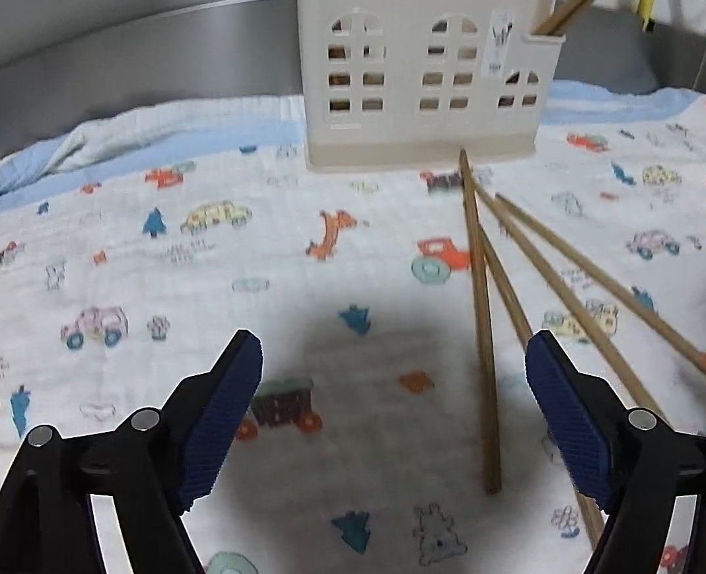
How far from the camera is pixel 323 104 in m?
0.252

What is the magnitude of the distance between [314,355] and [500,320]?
9.9 centimetres

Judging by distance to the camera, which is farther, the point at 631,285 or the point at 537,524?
the point at 631,285

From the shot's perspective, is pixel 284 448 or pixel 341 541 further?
pixel 284 448

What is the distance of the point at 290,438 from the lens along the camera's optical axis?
172mm

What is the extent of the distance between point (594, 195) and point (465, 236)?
0.125 m

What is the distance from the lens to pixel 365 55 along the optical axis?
22.3cm

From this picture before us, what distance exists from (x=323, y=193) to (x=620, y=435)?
9.54 inches

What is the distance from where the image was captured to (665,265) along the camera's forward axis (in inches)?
8.85

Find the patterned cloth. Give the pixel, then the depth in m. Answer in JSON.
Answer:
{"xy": [125, 263], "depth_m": 0.235}

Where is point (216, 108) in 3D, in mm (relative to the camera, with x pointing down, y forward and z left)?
(-152, 319, 124)

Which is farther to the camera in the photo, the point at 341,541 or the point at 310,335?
the point at 310,335

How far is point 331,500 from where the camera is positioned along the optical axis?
154 mm

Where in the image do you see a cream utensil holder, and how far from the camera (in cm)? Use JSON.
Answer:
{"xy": [423, 72], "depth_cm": 23.5}

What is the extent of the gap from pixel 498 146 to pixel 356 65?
0.135 m

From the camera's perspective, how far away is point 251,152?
0.310 metres

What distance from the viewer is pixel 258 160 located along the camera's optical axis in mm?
303

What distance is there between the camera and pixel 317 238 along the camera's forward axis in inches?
9.77

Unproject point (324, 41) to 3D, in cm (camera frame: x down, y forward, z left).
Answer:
(-14.8, 21.5, 2.0)
